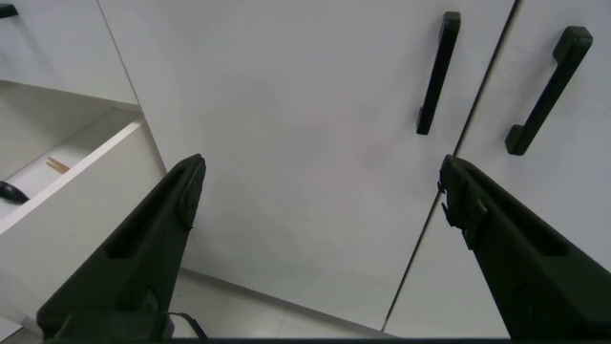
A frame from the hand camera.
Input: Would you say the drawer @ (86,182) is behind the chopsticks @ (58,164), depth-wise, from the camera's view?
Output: no
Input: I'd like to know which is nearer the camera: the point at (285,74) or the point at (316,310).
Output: the point at (285,74)
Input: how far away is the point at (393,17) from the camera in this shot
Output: 25.4 cm
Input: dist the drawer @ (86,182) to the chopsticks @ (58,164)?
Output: 26.7 cm
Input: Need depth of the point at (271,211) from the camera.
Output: 47.5 cm
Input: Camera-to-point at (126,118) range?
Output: 70.3 cm
